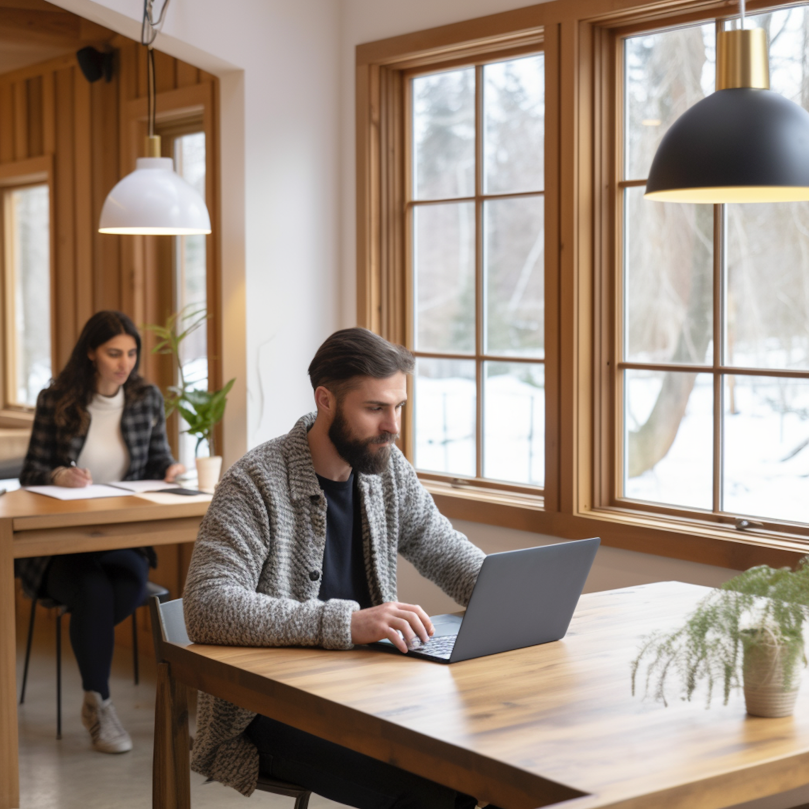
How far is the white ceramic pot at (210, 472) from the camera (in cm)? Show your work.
Opposite edges: (209, 456), (209, 493)
Physical size ≈ 13.2 cm
Size in pixels = 493 − 456 = 37 px
Focal length ≈ 1080 px
Distance from the camera = focal length × physical size / size in pixels = 1080 × 13.2 / 37 = 385.3 cm
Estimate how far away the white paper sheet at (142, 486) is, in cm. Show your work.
Opposite edges: (108, 484), (177, 485)
Physical size ≈ 24.5 cm
Size in pixels = √((177 − 108)² + (485 − 484)²) = 69 px
Distance from the camera = focal length × physical size / size in pixels = 1080 × 24.5 / 69 = 383.5 cm
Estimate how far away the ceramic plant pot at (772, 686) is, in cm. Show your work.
Opposite edges: (770, 644), (770, 717)
Physical size ≈ 10.7 cm
Size in pixels = 717 − 644 = 73 px
Distance from the camera = focal length × physical size / size in pixels = 1080 × 10.7 / 73 = 158.3 cm
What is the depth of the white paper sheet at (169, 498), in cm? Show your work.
Opposite edges: (136, 496), (212, 494)
Physical size ≈ 25.6 cm
Size in pixels = √((212 − 136)² + (496 − 494)²) = 76 px
Distance from the camera = focal length × physical size / size in pixels = 1080 × 25.6 / 76 = 363.8 cm
